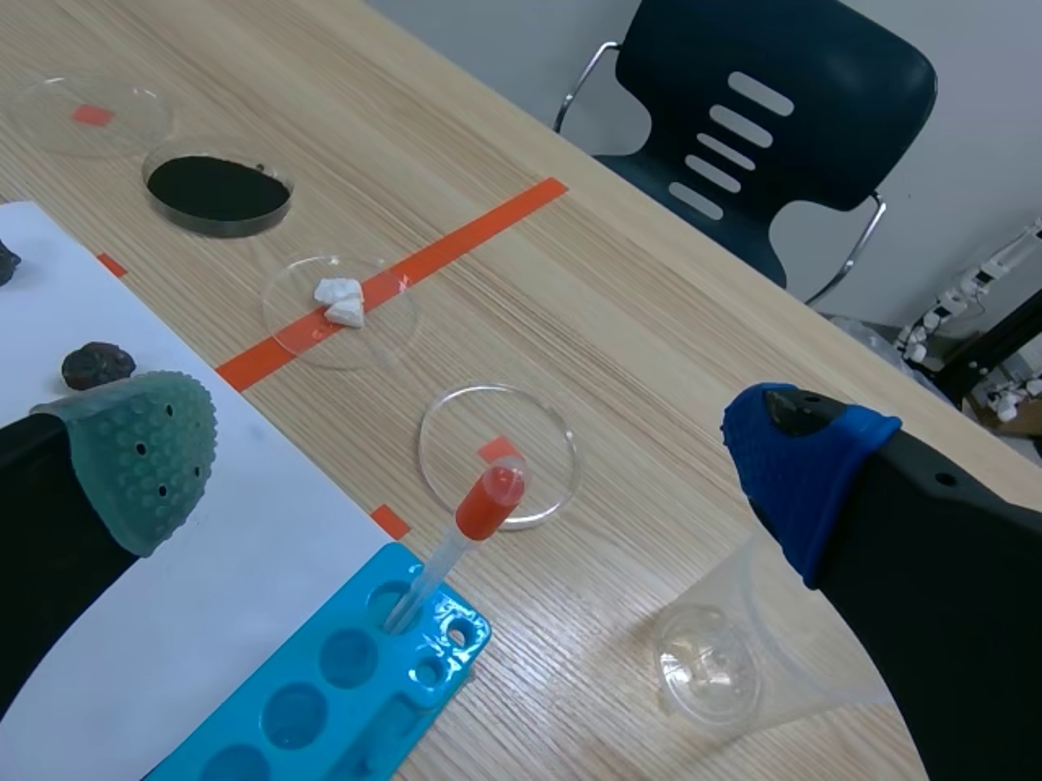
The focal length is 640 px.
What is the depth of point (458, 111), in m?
0.56
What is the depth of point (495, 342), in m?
0.41
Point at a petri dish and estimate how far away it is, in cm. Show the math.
Location: (476, 423)
Endpoints: (420, 429), (578, 481)
Apparent size = sqrt((578 - 420)^2 + (481 - 429)^2) = 166 px
Real size: about 9.2 cm
Distance = focal length * real size / apparent size = 640 * 9.2 / 166 = 35.5 cm
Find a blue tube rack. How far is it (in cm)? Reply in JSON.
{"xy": [345, 698], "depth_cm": 19.4}
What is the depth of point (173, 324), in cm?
34.1
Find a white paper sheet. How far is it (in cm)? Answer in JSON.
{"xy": [272, 537], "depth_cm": 28.7}
